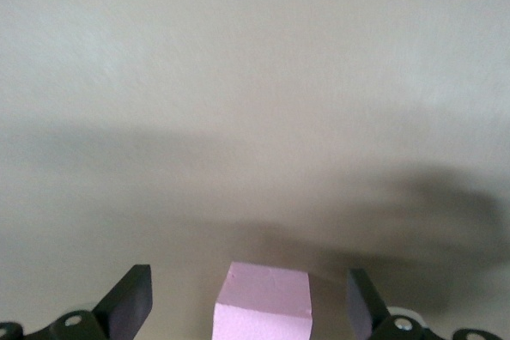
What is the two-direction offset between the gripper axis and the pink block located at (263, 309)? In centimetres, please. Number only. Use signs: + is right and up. 0.6, -3.2
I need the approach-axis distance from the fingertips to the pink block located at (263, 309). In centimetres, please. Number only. 3.4
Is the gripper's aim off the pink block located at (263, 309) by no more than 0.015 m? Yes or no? No
